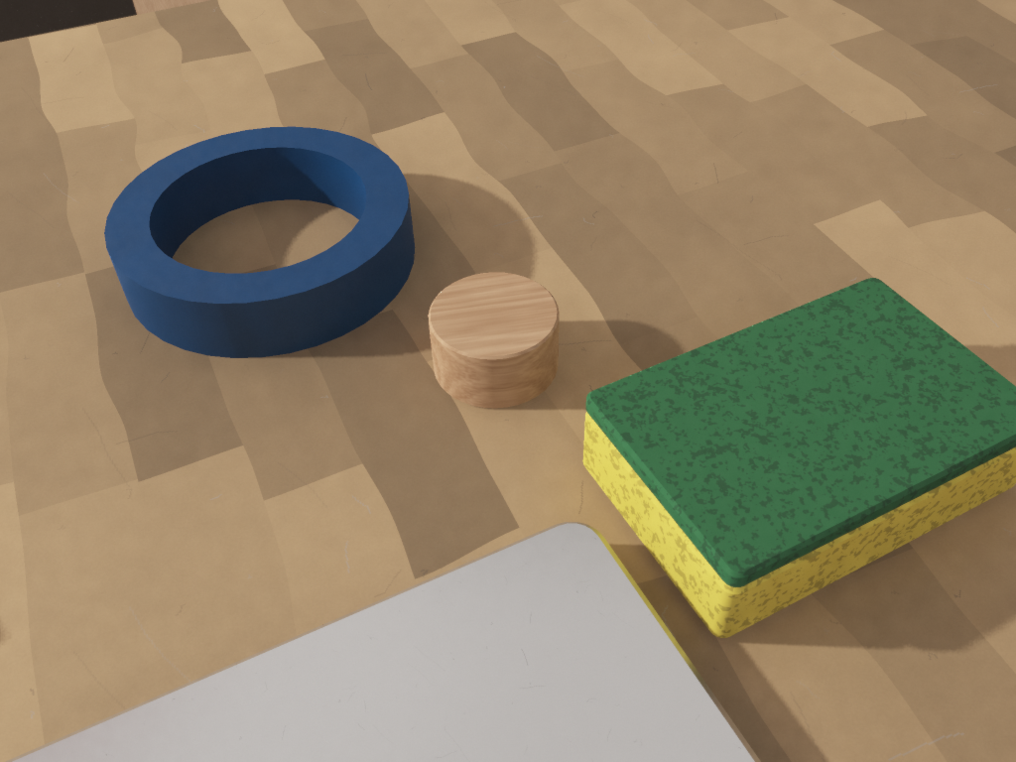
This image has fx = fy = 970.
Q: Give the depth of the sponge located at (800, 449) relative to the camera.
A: It's about 0.250 m away.
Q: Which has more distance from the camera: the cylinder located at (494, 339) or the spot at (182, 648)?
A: That would be the cylinder located at (494, 339).
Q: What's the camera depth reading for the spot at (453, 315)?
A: Approximately 0.301 m.
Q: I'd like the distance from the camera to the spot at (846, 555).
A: 0.247 m or so.
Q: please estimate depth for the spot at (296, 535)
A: Its depth is about 0.271 m.
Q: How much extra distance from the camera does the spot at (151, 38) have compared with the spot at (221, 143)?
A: My estimate is 0.117 m.
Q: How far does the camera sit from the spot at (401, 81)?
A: It's roughly 0.451 m from the lens.
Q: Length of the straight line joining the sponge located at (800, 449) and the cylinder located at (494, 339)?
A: Close to 0.095 m.
